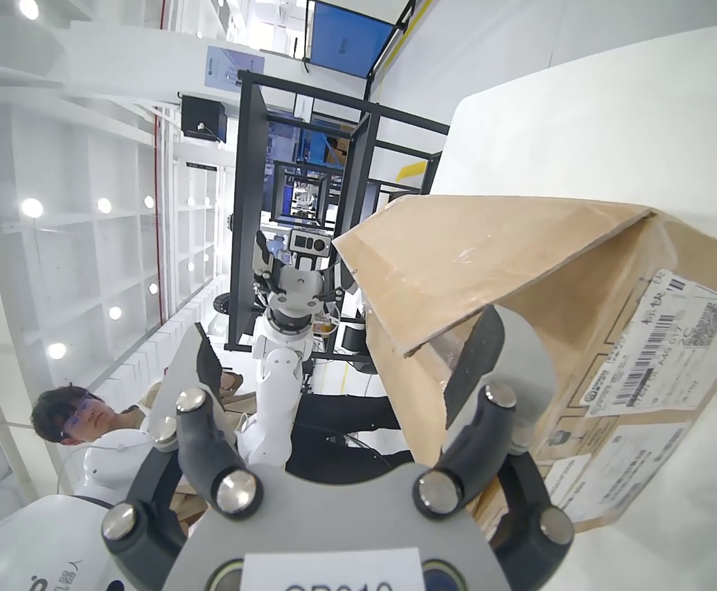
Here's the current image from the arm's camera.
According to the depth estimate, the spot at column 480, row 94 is five hundred thirteen millimetres from the camera.
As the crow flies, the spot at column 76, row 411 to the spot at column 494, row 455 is one thousand one hundred fifty-three millimetres.
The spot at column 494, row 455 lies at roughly sixty-two millimetres from the camera.
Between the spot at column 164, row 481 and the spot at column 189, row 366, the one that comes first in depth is the spot at column 164, row 481.
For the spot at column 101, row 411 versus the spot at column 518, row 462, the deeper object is the spot at column 101, row 411.
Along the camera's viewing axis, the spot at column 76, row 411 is seven hundred seventy millimetres out.
